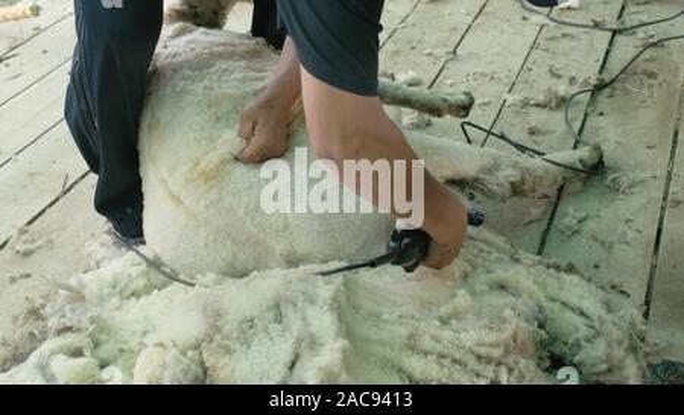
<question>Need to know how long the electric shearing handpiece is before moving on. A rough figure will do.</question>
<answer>0.3 m.</answer>
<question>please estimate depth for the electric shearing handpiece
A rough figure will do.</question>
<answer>1.8 m.</answer>
